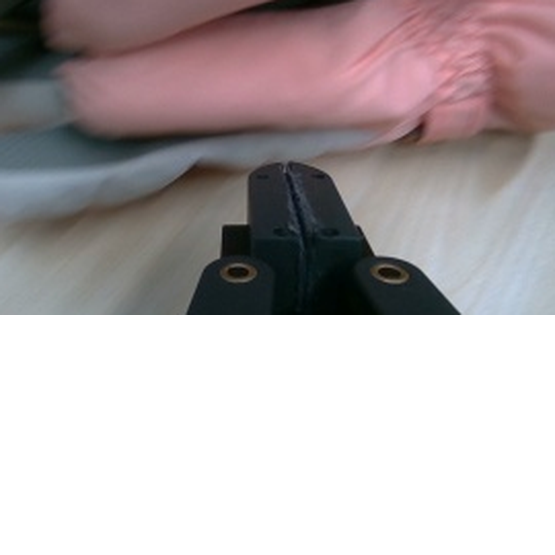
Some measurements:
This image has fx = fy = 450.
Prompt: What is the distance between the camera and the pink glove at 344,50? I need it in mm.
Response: around 131 mm

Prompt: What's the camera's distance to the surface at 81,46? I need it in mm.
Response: around 116 mm

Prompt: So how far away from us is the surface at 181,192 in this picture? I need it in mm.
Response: around 149 mm

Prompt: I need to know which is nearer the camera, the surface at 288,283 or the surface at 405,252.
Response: the surface at 288,283

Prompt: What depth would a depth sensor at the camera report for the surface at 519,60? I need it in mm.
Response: around 142 mm

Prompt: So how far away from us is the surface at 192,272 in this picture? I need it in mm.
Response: around 136 mm

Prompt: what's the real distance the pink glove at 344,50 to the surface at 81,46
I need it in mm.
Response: around 73 mm

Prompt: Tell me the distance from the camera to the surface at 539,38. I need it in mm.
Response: around 141 mm

